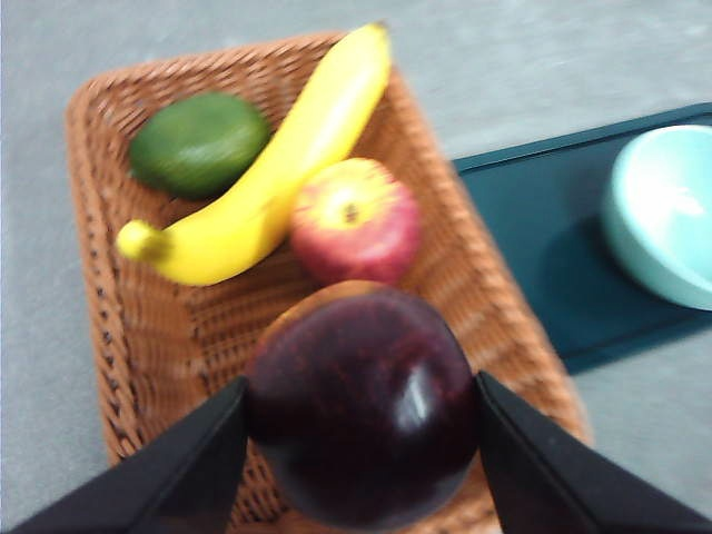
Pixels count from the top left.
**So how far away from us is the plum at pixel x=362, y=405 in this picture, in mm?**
Roughly 98 mm

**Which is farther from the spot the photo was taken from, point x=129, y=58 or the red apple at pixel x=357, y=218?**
Point x=129, y=58

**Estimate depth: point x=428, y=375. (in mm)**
Roughly 102 mm

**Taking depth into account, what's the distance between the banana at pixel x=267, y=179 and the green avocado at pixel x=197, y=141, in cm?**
Roughly 4.6 cm

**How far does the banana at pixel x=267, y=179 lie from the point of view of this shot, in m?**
Roughly 0.284 m

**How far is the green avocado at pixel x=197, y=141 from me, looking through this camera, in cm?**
Roughly 28.8 cm

